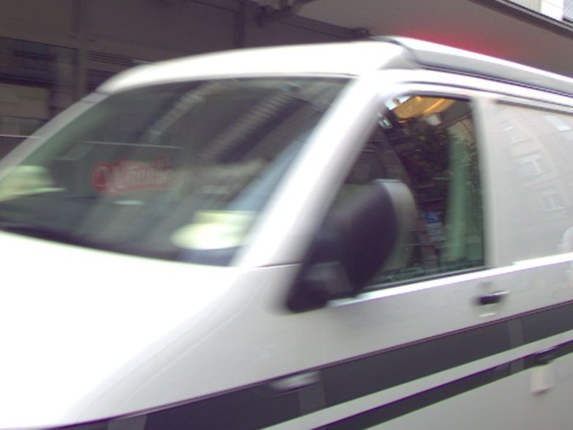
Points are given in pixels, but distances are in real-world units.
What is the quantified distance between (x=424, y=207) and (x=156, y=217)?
1149 millimetres

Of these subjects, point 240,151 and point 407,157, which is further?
point 407,157

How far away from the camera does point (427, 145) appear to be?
2289 mm

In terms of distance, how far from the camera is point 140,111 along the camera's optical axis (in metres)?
2.80

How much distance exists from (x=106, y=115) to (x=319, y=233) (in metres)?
1.04

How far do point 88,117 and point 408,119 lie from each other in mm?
1263

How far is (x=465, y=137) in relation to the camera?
284cm

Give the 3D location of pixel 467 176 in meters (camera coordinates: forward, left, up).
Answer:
(2.51, -0.59, 0.12)

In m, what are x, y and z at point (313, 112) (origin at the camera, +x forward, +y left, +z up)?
(2.10, -0.07, 0.28)

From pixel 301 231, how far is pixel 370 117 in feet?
3.21

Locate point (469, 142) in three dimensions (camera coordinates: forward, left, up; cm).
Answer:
(269, -64, 25)

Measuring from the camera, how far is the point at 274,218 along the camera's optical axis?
11.0 ft

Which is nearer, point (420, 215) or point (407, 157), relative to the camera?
point (407, 157)

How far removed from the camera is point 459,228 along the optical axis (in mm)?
2676

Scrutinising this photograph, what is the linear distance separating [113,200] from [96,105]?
0.71 m

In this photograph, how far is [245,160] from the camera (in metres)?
2.05

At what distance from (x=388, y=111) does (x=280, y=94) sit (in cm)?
40

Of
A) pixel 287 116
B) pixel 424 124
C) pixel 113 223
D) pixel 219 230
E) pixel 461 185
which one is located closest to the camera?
pixel 113 223

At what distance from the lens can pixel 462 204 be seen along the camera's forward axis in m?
2.65

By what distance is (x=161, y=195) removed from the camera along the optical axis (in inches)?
91.8

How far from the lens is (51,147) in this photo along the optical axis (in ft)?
9.67

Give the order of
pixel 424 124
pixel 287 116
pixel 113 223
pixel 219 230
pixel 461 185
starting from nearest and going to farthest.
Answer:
pixel 113 223 → pixel 287 116 → pixel 424 124 → pixel 461 185 → pixel 219 230

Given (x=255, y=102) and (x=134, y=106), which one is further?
(x=134, y=106)
